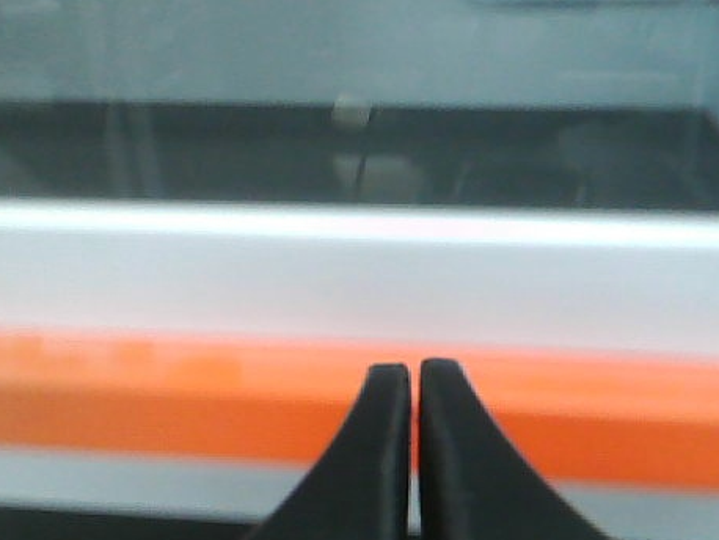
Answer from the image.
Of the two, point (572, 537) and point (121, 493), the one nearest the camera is point (572, 537).
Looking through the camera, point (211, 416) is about 18.2 centimeters away.
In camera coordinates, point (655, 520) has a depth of 18.9 centimeters.
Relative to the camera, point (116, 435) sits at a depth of 18.8 centimeters.
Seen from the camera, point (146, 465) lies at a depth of 20.6 centimeters.
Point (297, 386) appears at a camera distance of 18.1 centimeters.
